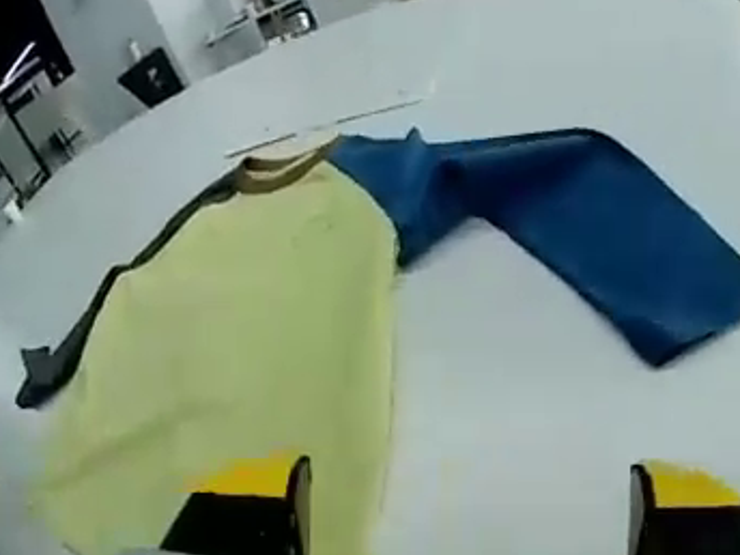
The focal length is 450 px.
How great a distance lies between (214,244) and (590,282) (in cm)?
33.3

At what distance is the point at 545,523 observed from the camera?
0.155m

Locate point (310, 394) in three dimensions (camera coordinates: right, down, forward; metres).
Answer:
(-0.035, 0.066, 0.249)

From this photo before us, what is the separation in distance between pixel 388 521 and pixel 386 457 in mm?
33

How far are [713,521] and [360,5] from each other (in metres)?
2.510

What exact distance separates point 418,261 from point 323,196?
13.4cm

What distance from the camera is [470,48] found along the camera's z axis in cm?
53.6

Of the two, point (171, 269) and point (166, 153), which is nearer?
point (171, 269)

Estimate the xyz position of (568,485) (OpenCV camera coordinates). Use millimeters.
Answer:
(78, 88, 162)

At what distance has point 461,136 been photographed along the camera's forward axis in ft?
1.250

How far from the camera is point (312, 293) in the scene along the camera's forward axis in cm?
30.6

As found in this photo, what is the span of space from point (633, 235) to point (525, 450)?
5.53 inches

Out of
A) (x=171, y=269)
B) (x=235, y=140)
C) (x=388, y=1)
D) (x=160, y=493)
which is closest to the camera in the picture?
(x=160, y=493)

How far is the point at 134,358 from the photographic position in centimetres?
35.5

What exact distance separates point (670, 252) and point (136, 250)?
55.6 cm

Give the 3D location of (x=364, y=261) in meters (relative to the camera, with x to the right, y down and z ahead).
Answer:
(-0.004, -0.010, 0.301)

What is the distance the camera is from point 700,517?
63 millimetres

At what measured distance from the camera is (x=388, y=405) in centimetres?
22.6

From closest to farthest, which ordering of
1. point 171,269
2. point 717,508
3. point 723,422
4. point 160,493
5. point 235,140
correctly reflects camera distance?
point 717,508 < point 723,422 < point 160,493 < point 171,269 < point 235,140

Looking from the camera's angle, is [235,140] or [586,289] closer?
[586,289]

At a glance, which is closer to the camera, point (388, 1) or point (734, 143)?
point (734, 143)

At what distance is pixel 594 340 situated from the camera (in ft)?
0.659

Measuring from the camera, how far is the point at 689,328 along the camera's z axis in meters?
0.176
